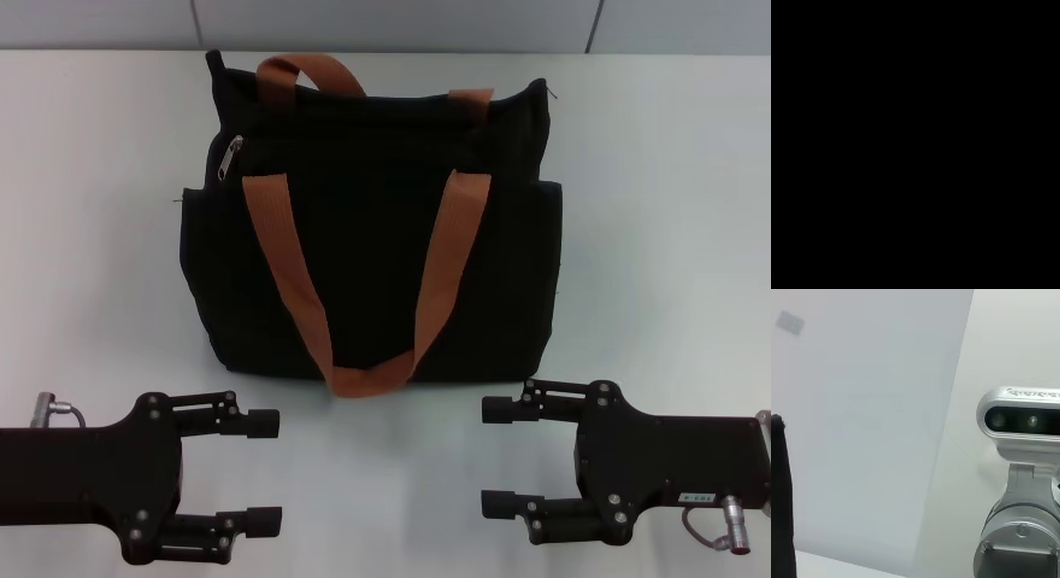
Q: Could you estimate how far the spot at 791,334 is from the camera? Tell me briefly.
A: The camera is 88.4 centimeters from the spot at 791,334.
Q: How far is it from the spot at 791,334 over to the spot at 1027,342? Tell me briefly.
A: 90.5 centimeters
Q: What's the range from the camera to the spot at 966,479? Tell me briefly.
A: Roughly 173.6 centimeters.
